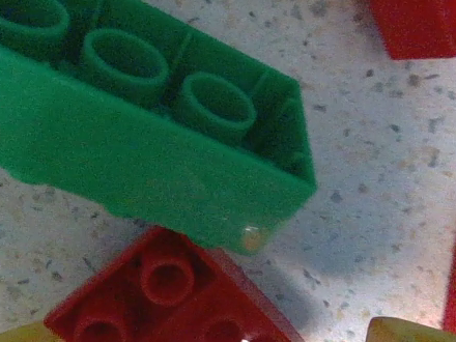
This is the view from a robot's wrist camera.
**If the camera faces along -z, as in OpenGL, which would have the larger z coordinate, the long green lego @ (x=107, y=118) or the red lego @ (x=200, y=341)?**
the long green lego

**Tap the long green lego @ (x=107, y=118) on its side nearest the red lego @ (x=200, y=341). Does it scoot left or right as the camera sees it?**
left

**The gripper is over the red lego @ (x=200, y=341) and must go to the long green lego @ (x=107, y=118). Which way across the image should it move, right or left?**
left

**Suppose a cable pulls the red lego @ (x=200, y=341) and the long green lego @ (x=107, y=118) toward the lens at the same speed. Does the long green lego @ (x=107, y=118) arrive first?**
yes

